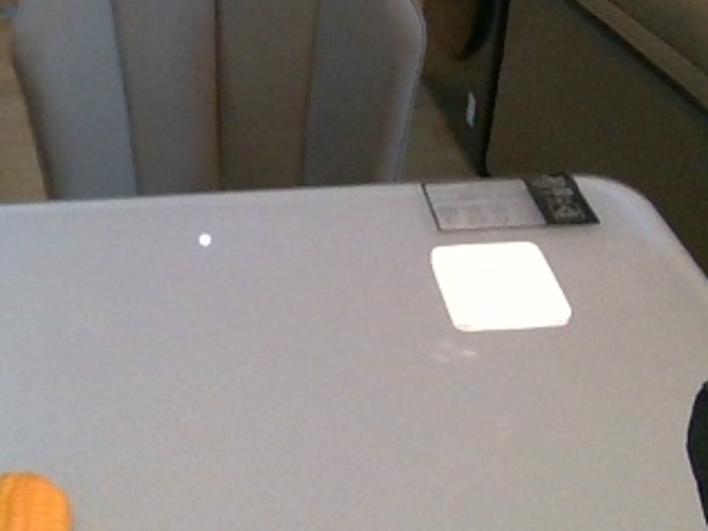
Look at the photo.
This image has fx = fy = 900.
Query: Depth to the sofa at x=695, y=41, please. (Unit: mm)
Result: 1213
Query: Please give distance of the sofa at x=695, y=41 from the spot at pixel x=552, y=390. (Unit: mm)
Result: 775
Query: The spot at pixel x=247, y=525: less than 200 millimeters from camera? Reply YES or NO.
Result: NO.
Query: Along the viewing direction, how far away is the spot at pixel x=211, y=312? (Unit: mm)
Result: 656
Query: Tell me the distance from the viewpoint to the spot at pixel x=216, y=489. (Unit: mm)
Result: 519
